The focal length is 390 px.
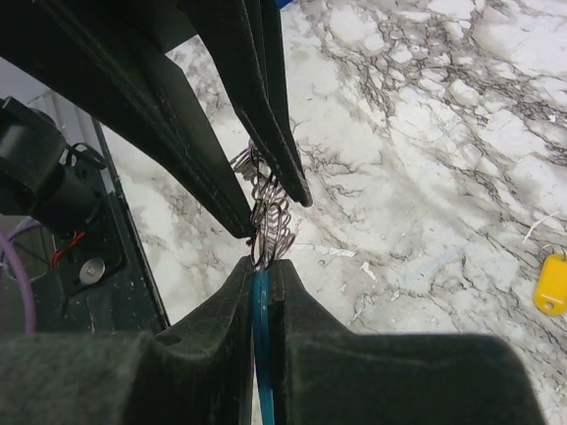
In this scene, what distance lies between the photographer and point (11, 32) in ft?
0.271

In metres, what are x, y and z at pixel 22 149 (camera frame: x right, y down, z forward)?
(-0.229, -0.055, 0.335)

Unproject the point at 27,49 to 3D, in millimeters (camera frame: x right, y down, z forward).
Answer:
(-57, -36, 86)

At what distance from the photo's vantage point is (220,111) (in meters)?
0.480

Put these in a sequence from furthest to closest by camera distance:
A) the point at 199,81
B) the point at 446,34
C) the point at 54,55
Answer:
1. the point at 199,81
2. the point at 446,34
3. the point at 54,55

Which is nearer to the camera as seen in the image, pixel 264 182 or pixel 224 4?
pixel 224 4

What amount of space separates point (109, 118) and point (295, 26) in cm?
48.7

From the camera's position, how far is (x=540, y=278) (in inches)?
11.19

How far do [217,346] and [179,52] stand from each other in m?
0.588

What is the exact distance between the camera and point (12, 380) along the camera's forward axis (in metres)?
0.031

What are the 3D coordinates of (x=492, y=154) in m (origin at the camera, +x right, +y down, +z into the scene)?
(0.190, -0.053, 0.349)

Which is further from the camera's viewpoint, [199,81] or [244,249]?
[199,81]

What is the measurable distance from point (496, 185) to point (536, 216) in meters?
0.040

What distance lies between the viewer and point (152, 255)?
395mm

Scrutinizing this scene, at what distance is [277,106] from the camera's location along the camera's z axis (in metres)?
0.137

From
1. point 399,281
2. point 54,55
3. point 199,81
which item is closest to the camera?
point 54,55

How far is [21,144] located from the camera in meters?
0.335

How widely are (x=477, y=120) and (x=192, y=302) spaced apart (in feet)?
1.057

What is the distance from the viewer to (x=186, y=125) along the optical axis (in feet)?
0.372

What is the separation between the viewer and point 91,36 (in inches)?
3.48

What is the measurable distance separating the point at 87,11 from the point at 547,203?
34.7 cm

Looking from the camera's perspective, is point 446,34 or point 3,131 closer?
point 3,131
